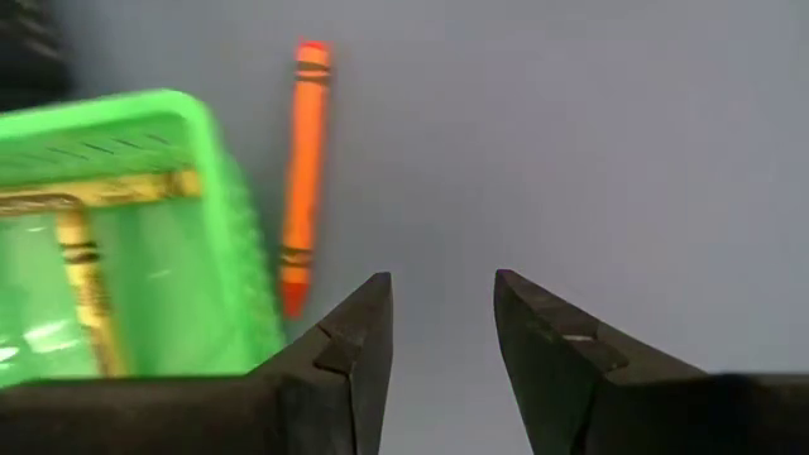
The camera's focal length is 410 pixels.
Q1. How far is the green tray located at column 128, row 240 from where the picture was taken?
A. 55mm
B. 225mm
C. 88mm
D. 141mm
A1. D

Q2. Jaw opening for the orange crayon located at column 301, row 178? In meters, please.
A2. 0.012m

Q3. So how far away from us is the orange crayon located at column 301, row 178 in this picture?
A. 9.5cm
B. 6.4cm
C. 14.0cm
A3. C

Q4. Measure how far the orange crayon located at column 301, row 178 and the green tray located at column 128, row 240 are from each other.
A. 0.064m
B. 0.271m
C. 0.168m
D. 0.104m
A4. A

